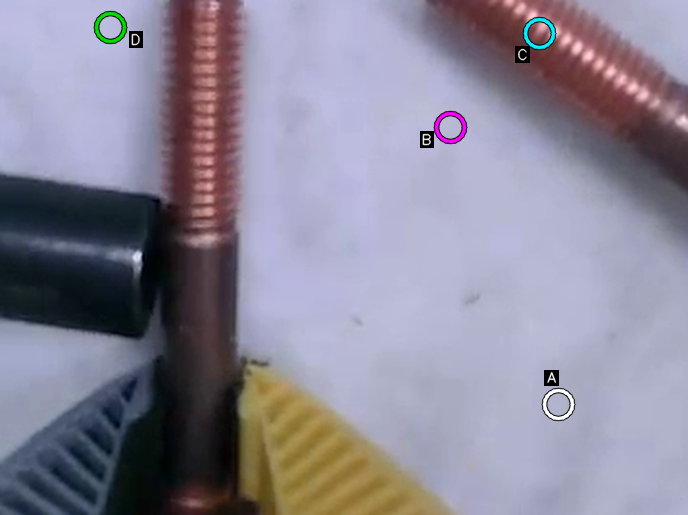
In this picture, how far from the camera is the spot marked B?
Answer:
Depth: 11.0cm.
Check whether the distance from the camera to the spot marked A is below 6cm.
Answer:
No
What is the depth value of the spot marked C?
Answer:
Depth: 9.8cm.
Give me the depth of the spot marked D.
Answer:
It's 10.3cm away.
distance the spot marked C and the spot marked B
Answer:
Roughly 1.7cm in a straight line.
